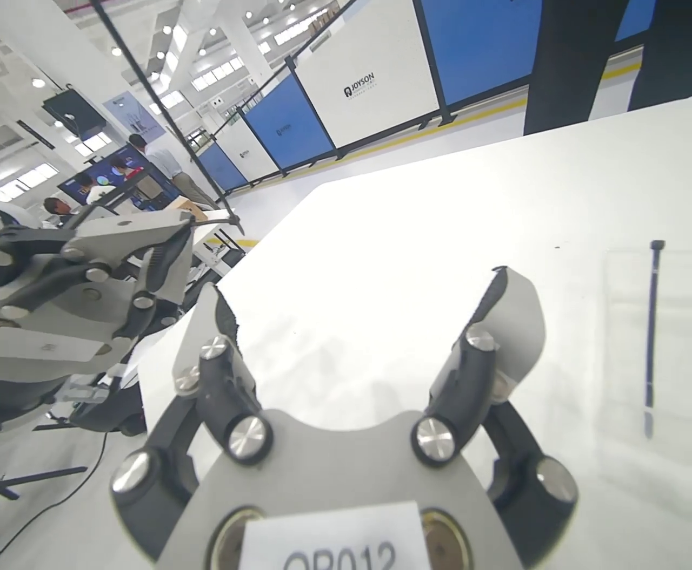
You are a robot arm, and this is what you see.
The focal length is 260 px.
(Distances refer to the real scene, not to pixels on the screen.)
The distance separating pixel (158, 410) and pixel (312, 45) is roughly 2.98 metres.
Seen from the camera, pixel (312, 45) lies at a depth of 2.23 metres.
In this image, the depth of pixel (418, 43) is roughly 1.82 metres.
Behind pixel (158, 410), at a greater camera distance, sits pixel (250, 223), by 2.68 metres.
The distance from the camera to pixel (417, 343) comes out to 0.21 metres.
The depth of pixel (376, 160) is 2.27 metres.
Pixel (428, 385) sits 0.18 metres from the camera.
